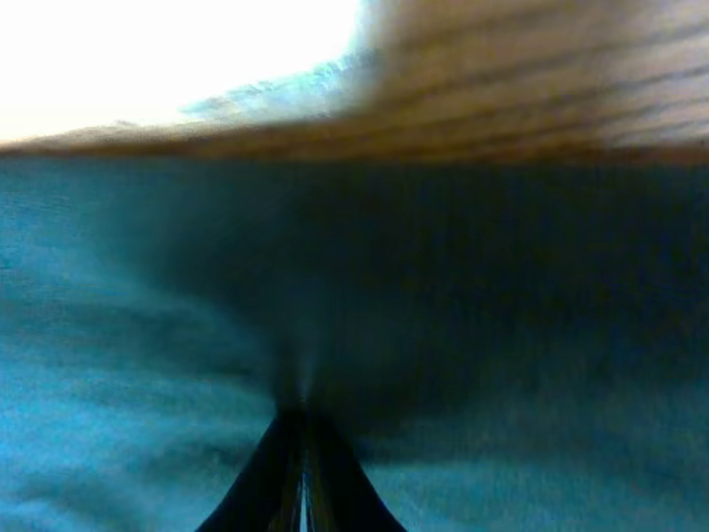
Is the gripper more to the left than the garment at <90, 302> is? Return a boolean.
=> False
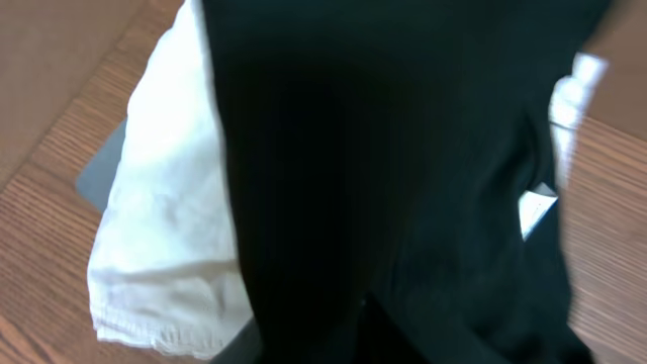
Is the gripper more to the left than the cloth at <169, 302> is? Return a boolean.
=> False
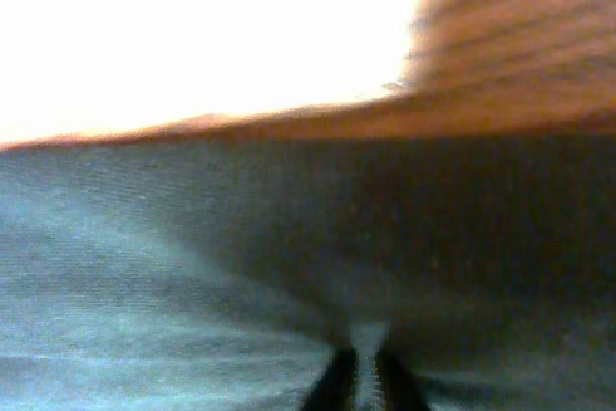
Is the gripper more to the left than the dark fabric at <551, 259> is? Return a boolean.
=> True
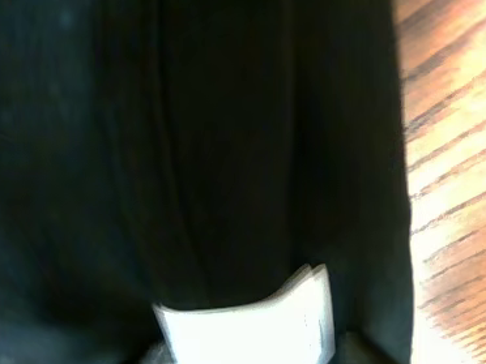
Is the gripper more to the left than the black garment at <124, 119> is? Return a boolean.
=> False
